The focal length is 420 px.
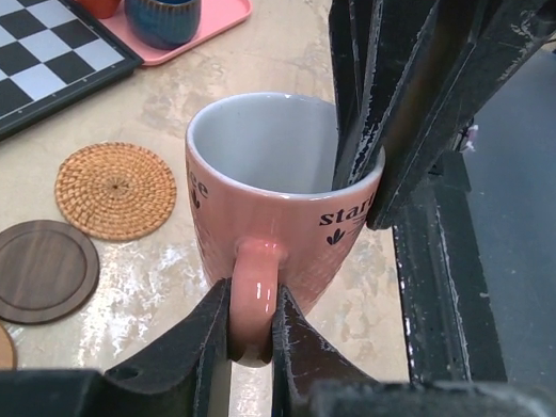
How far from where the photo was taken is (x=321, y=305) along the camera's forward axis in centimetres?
40.0

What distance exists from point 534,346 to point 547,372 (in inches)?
1.15

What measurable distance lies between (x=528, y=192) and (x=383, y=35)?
0.576 m

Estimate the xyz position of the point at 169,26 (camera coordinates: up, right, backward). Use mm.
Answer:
(203, -121, -469)

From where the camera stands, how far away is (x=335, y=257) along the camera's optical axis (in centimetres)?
14.4

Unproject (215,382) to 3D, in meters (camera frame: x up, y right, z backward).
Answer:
(-0.035, -0.013, -0.083)

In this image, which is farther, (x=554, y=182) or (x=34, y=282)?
(x=554, y=182)

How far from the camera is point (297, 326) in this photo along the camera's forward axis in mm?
101

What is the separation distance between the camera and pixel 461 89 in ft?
0.366

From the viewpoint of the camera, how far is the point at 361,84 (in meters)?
0.131

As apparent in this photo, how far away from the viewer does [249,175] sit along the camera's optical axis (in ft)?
0.579

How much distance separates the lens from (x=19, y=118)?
1.224ft

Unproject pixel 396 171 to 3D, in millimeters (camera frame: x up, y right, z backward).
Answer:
(12, 37, -131)

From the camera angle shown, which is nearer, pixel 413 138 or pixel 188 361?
pixel 188 361

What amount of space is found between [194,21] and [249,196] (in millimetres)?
435

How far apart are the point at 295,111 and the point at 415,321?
12.71 inches

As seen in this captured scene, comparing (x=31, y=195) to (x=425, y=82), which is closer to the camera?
(x=425, y=82)

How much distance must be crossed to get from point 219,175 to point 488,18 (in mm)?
79

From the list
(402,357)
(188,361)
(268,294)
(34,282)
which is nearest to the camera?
(188,361)

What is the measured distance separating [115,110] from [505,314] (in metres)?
0.479

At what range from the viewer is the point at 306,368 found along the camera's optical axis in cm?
7.5

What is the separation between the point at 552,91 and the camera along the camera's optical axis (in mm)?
751

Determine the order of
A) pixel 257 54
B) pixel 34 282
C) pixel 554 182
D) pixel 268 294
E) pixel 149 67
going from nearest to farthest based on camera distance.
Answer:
pixel 268 294 → pixel 34 282 → pixel 149 67 → pixel 257 54 → pixel 554 182
